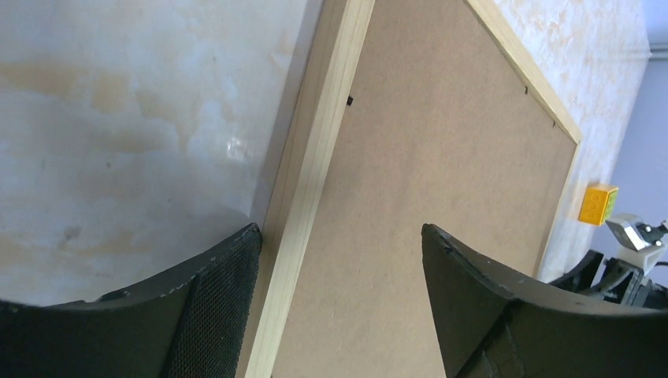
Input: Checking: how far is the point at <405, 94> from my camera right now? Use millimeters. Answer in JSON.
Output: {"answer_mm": 190}
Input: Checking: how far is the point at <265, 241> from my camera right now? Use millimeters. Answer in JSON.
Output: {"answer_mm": 152}
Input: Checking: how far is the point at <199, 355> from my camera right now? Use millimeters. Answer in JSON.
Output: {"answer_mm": 85}
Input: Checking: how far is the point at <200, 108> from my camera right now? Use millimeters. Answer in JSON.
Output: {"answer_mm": 122}
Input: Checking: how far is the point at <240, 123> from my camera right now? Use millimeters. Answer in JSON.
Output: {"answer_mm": 134}
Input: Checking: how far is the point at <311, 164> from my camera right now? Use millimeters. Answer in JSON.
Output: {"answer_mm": 152}
